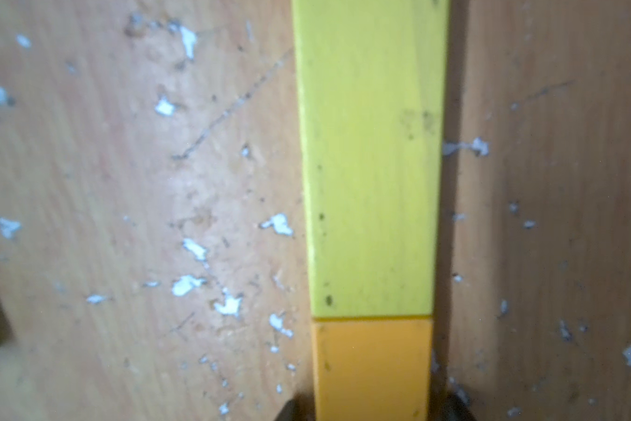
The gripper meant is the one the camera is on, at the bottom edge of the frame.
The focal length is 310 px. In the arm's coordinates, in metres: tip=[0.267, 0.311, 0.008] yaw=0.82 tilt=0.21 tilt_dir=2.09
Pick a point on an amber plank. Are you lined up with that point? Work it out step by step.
Amber plank: pixel (371, 395)
Where the gripper would land: (365, 414)
Gap right in the image ≈ 0.001 m
Gap up in the image ≈ 0.018 m
Image right, in the arm's axes = (cos(yaw), sin(yaw)) = (cos(0.82), sin(0.82)) = (0.682, 0.731)
Image up, in the arm's axes = (-sin(yaw), cos(yaw)) = (-0.731, 0.682)
Move = gap right × image right + gap up × image up = 0.001 × (0.682, 0.731) + 0.018 × (-0.731, 0.682) = (-0.012, 0.013) m
New position = tip + move = (0.267, 0.311) + (-0.012, 0.013) = (0.255, 0.324) m
Length of the move = √((-0.012)² + 0.013²) = 0.018 m
Lined up (within 0.02 m)? 0.018 < 0.02, so yes
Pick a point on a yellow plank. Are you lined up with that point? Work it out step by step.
Yellow plank: pixel (371, 151)
Where the gripper would land: (365, 414)
Gap right in the image ≈ 0.000 m
Gap up in the image ≈ 0.073 m
Image right, in the arm's axes = (cos(yaw), sin(yaw)) = (cos(0.82), sin(0.82)) = (0.682, 0.731)
Image up, in the arm's axes = (-sin(yaw), cos(yaw)) = (-0.731, 0.682)
Move = gap right × image right + gap up × image up = 0.000 × (0.682, 0.731) + 0.073 × (-0.731, 0.682) = (-0.053, 0.050) m
New position = tip + move = (0.267, 0.311) + (-0.053, 0.050) = (0.214, 0.361) m
Length of the move = √((-0.053)² + 0.050²) = 0.073 m
Lined up (within 0.02 m)? 0.073 ≥ 0.02, so no
